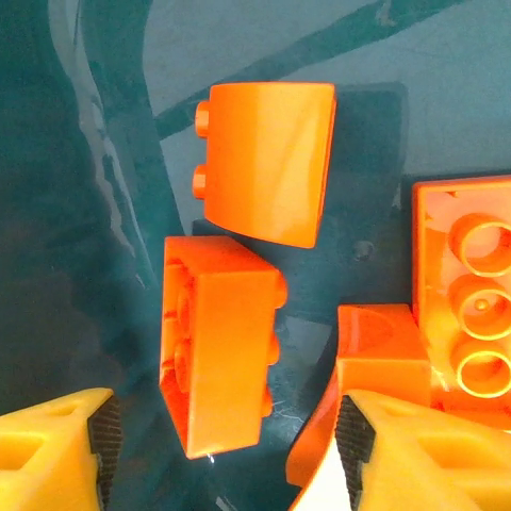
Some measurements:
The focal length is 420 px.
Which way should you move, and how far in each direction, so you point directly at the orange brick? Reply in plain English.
I'd say 0.002 metres left and 0.012 metres up.
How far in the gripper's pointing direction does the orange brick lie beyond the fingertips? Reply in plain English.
The orange brick: 0.007 metres.
